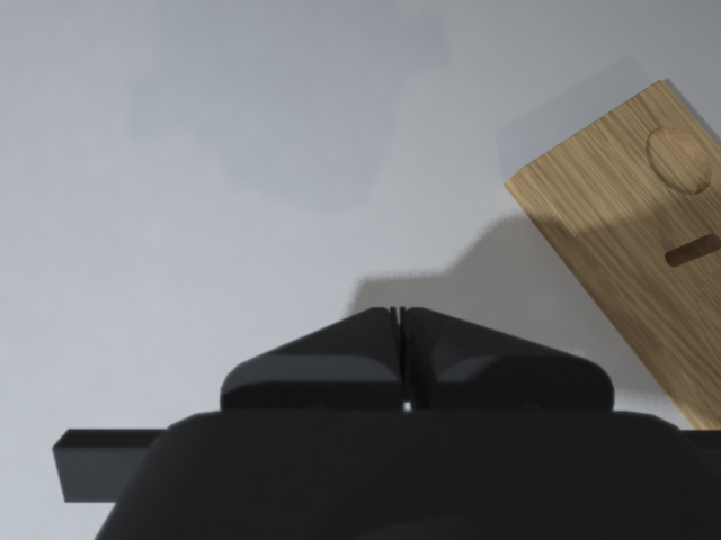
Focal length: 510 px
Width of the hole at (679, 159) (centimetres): 3
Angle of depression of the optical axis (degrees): 66
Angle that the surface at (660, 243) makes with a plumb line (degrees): 90
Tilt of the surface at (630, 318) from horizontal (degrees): 89
